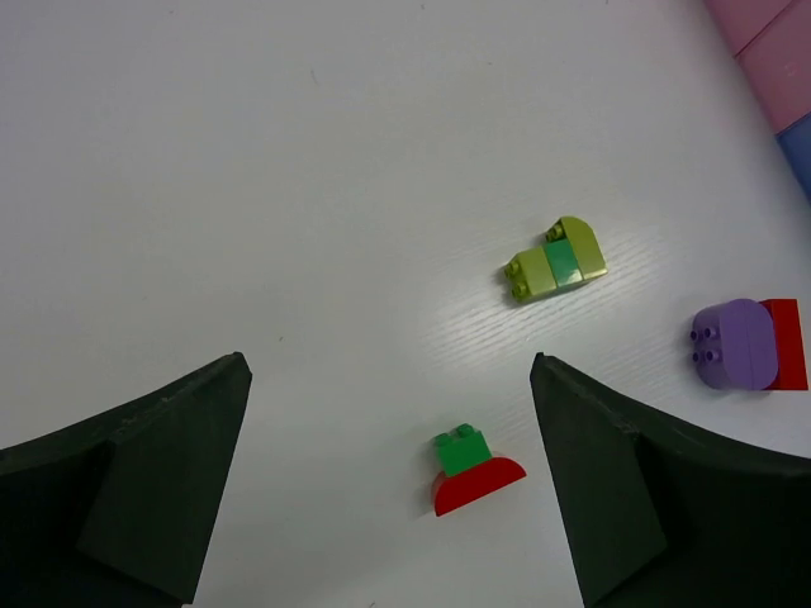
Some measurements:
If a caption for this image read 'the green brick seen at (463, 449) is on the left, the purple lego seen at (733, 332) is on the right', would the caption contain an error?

No.

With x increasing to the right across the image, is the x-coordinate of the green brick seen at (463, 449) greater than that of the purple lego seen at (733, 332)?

No.

